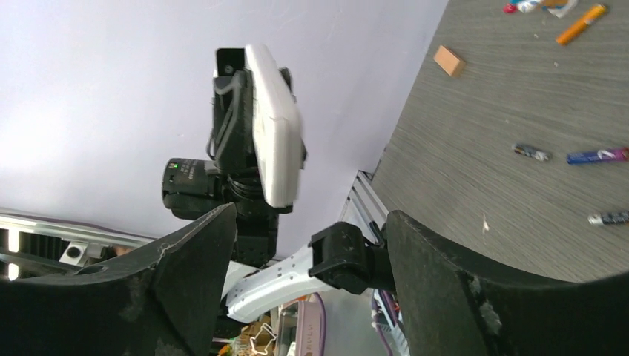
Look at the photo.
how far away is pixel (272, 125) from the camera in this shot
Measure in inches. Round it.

6

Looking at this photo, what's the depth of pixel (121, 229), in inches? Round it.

29

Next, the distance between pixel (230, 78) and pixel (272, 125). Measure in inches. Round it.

7

